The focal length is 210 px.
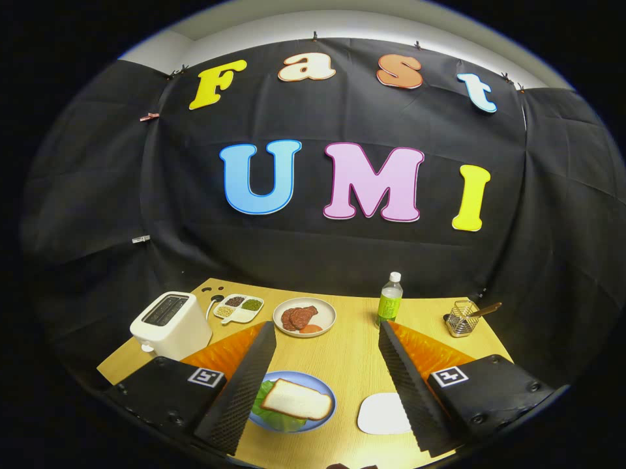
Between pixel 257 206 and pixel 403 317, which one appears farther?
pixel 257 206

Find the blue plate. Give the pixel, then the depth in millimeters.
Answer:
(315, 380), 365 millimeters

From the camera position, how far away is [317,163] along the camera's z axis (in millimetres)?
705

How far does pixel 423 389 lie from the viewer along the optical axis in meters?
0.058

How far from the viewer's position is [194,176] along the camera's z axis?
0.788 m

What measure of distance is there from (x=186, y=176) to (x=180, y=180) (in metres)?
0.038

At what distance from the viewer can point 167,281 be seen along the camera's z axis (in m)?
0.896

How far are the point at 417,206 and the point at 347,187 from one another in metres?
0.263

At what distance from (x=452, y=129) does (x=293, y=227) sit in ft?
2.473

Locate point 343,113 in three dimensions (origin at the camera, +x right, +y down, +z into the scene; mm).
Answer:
(98, -500, 642)

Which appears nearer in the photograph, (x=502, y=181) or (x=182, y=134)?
(x=502, y=181)

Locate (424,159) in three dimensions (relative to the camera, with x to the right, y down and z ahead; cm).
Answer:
(38.5, -31.0, 64.1)

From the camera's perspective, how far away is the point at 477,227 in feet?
2.188

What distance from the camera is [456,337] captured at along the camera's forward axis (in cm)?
45.7

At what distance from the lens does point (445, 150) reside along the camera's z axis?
24.26 inches

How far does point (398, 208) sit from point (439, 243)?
23.2 centimetres

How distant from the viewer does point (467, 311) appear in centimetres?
51.5
